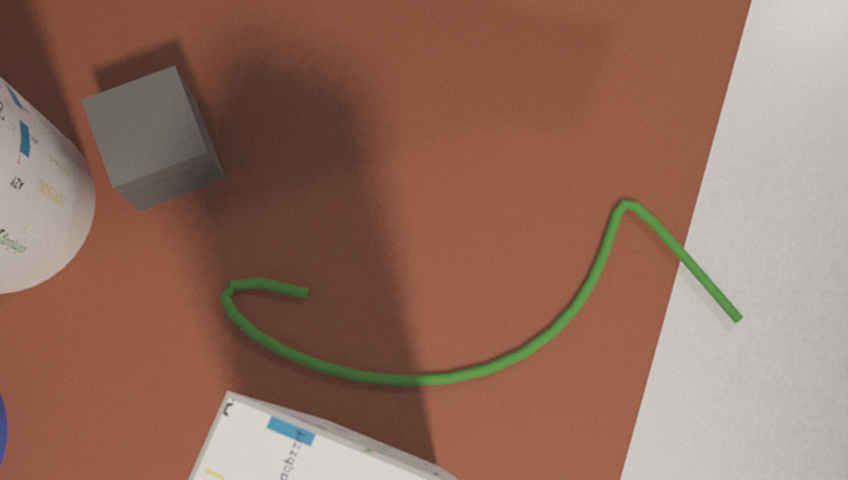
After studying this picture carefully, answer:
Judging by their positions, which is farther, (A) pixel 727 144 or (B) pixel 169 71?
(A) pixel 727 144

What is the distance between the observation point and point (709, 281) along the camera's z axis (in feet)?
1.044

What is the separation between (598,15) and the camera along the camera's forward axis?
34.1cm

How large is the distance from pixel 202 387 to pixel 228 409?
18.7cm

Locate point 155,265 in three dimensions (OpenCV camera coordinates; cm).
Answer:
(-9.1, 0.9, 31.8)

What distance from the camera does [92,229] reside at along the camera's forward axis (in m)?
0.321

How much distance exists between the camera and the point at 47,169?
27.9 centimetres

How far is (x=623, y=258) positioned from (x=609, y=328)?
2.5 cm

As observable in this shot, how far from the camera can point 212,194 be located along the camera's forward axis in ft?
1.063

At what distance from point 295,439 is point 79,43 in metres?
0.249

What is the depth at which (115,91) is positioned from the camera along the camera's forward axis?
0.298m

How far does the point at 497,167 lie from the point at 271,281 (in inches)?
3.43

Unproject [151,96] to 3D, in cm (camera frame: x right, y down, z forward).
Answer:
(-8.6, -4.5, 29.8)

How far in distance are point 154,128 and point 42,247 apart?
0.051m

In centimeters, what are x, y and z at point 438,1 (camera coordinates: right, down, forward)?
(0.5, -8.6, 34.1)

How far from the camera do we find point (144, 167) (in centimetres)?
29.3

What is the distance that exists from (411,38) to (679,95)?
98 millimetres

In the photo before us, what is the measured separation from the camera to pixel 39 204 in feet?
0.912

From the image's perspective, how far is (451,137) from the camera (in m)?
0.330
